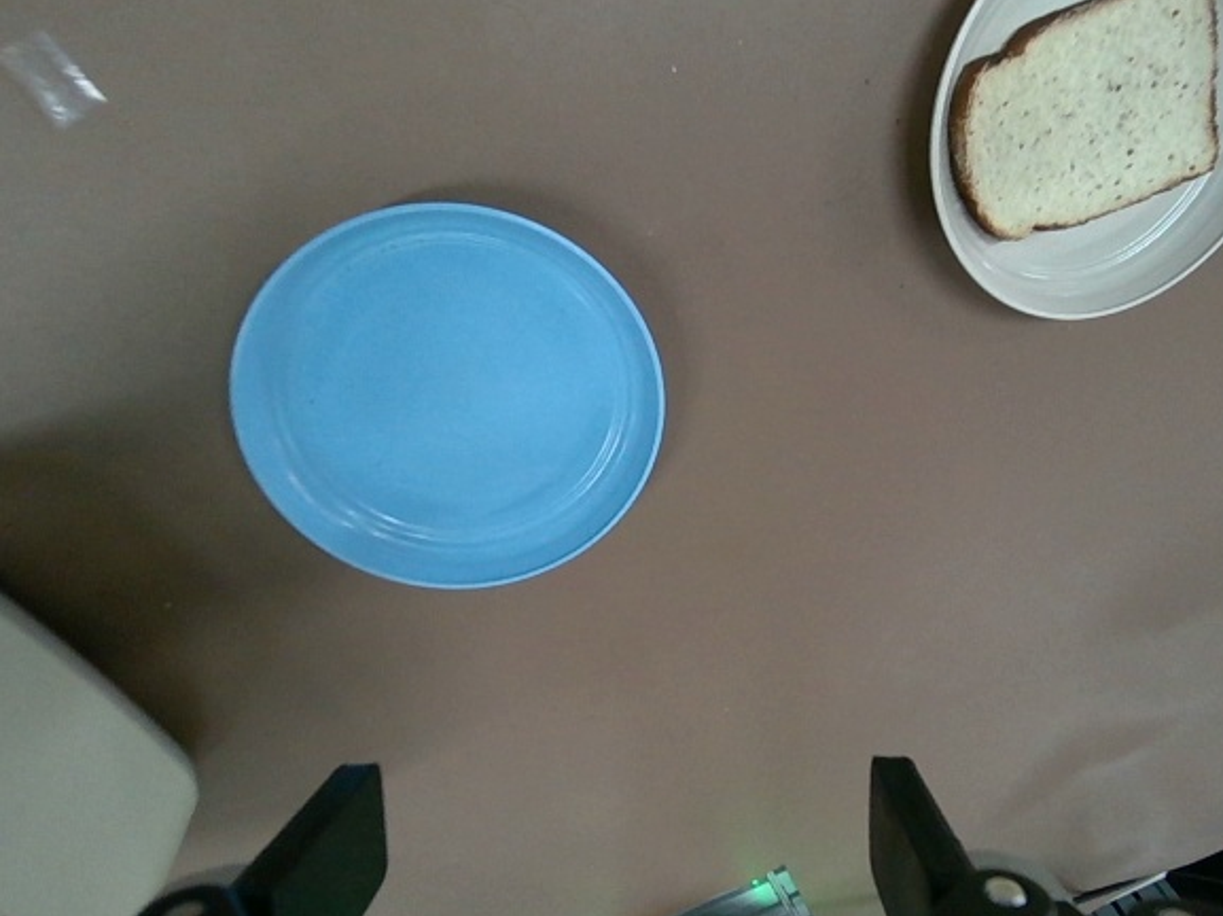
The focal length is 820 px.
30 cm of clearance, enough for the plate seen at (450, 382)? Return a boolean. true
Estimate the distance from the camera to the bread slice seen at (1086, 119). ~39.6 cm
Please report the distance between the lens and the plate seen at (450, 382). ~40.0 cm
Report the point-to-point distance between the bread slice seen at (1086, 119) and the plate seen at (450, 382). ~33.5 cm
